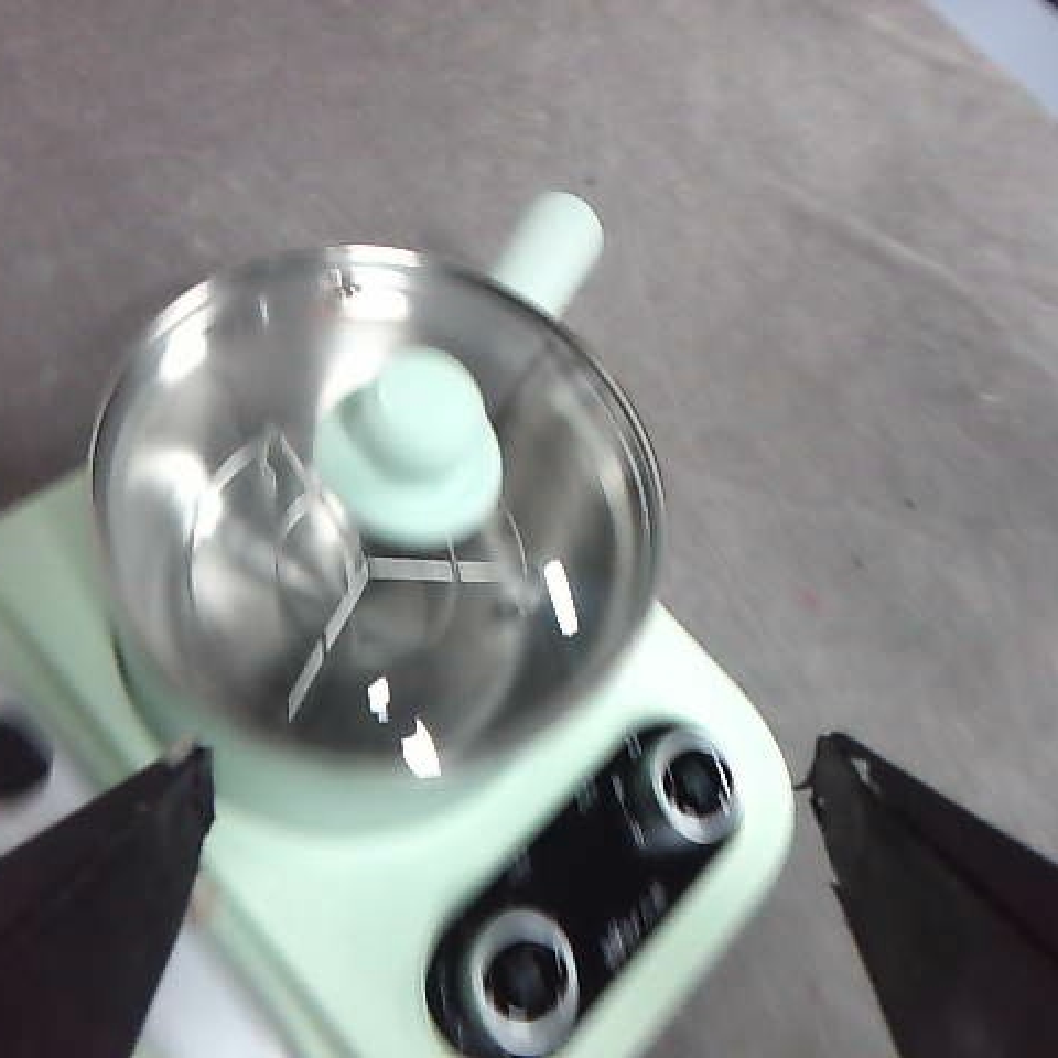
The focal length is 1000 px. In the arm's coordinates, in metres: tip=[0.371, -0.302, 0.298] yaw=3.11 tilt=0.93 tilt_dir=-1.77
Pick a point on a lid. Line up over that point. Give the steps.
Lid: at (378, 519)
Where the gripper would land: (364, 998)
Offset right in the image ≈ -0.014 m
Offset up in the image ≈ 0.094 m
Image right, in the arm's axes = (cos(yaw), sin(yaw)) = (cos(3.11), sin(3.11)) = (-1.000, 0.032)
Image up, in the arm's axes = (-sin(yaw), cos(yaw)) = (-0.032, -1.000)
Move = offset right × image right + offset up × image up = -0.014 × (-1.000, 0.032) + 0.094 × (-0.032, -1.000) = (0.011, -0.094) m
Target = tip + move = (0.371, -0.302) + (0.011, -0.094) = (0.382, -0.396) m
Distance to move = √(0.011² + (-0.094)²) = 0.095 m
Lined up before the move (within 0.02 m)? 0.095 ≥ 0.02, so no
